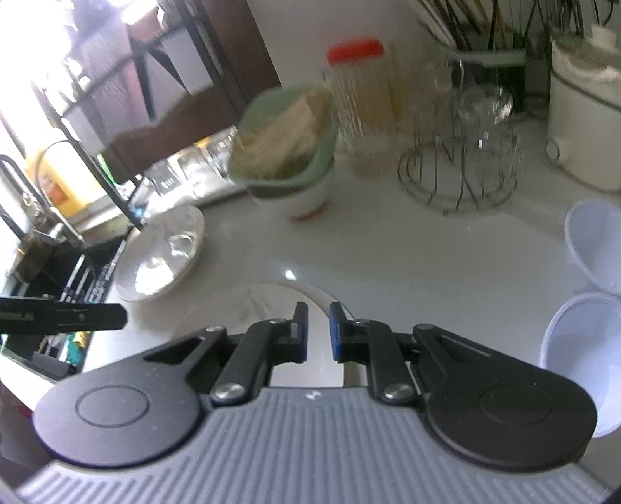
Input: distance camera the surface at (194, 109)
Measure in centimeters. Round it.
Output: About 37 cm
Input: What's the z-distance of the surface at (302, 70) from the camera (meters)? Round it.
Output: About 0.44 m
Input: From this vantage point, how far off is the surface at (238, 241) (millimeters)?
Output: About 390 mm
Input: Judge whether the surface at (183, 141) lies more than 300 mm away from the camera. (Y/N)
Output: Y
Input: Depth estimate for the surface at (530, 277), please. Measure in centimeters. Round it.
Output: About 22 cm
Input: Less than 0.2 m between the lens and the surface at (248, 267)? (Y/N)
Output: N
